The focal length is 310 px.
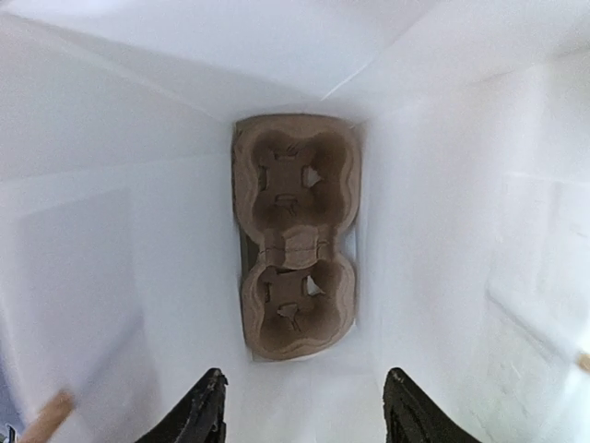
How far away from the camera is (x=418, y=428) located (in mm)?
62

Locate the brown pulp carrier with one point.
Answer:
(297, 235)

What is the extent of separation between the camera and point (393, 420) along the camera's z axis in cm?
8.0

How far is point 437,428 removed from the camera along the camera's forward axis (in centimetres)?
5.7
